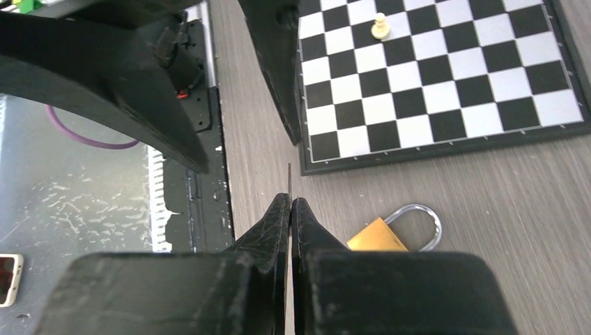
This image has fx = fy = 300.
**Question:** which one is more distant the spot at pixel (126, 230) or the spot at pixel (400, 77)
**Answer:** the spot at pixel (126, 230)

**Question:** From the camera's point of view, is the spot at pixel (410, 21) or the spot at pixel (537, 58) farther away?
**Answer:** The spot at pixel (410, 21) is further.

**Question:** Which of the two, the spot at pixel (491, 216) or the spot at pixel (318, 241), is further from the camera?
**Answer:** It's the spot at pixel (491, 216).

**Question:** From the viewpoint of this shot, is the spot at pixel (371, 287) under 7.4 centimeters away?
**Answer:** yes

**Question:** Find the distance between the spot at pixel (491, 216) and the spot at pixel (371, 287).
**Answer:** About 35.9 centimeters apart.

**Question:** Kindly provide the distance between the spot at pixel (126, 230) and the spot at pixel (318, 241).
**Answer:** Around 45.3 centimeters, point to point.

